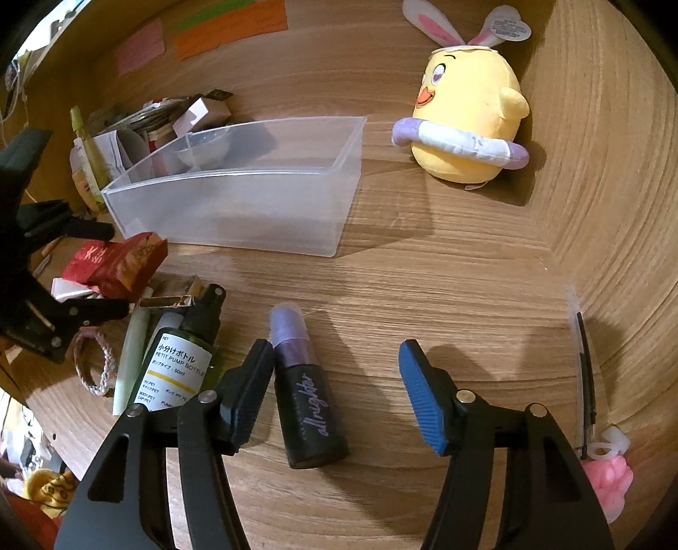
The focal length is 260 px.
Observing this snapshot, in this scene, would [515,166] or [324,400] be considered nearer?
[324,400]

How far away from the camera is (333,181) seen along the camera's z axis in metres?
0.15

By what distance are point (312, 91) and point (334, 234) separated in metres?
0.30

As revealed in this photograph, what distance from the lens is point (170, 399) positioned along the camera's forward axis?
89 millimetres

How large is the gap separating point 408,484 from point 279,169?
18.6cm

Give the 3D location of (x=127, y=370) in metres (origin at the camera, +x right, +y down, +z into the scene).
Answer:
(-0.131, 0.057, 0.121)

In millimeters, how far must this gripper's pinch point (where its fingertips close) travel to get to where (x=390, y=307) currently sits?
53

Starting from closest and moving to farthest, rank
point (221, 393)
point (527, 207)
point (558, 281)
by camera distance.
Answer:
point (221, 393), point (558, 281), point (527, 207)

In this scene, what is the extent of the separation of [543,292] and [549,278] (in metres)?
0.02

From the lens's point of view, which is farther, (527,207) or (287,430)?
(527,207)

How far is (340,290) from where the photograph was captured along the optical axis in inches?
6.93

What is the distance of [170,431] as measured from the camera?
2.37 inches

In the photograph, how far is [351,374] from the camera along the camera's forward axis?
13.4 centimetres

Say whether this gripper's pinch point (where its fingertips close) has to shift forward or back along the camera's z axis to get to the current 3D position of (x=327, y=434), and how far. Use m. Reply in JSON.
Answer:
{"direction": "back", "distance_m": 0.042}

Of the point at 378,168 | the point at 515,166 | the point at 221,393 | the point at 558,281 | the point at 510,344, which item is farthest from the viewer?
the point at 378,168

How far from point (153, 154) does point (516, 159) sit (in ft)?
1.32

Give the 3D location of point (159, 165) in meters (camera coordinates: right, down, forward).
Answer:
(-0.223, -0.148, 0.256)

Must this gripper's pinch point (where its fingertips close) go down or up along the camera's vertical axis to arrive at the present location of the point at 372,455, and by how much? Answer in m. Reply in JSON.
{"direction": "down", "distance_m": 0.046}

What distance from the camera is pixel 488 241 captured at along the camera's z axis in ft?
0.67

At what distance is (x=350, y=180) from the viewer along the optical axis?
21.0cm

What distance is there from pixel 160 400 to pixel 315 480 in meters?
0.08

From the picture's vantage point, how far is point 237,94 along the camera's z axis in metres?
0.33

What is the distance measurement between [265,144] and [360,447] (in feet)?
1.06

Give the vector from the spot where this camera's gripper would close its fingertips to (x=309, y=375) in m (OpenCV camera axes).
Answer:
(-0.011, 0.003, -0.024)

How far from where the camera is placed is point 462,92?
181mm

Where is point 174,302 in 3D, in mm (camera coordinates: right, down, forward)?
(-99, 13, 142)

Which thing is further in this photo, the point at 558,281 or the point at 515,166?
the point at 515,166
